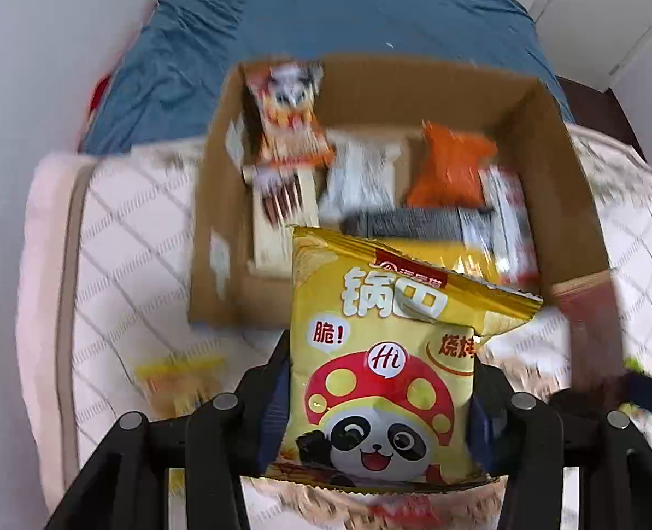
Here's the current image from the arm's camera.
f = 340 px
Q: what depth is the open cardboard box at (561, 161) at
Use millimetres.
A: Roughly 268 mm.
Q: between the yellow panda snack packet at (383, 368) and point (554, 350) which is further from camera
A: Point (554, 350) is farther.
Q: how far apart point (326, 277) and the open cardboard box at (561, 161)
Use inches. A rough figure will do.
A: They're about 12 in apart.
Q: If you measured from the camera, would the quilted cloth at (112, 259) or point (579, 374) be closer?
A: Point (579, 374) is nearer the lens.
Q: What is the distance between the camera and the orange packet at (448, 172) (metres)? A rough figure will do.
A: 0.32 m, roughly.
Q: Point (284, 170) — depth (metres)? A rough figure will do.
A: About 0.33 m from the camera.
